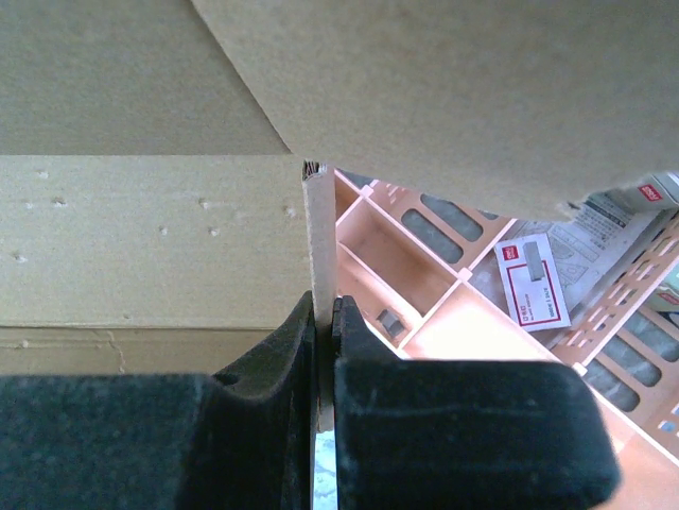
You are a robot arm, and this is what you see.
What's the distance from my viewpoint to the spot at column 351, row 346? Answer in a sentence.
That's 9.4 centimeters.
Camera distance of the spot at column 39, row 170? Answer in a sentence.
I'd estimate 14.8 centimeters.
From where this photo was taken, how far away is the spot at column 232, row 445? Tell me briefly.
3.9 centimeters or so.
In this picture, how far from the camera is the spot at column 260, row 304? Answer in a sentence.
That's 17.4 centimeters.
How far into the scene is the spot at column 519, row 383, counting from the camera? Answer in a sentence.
Its depth is about 3.5 centimeters.
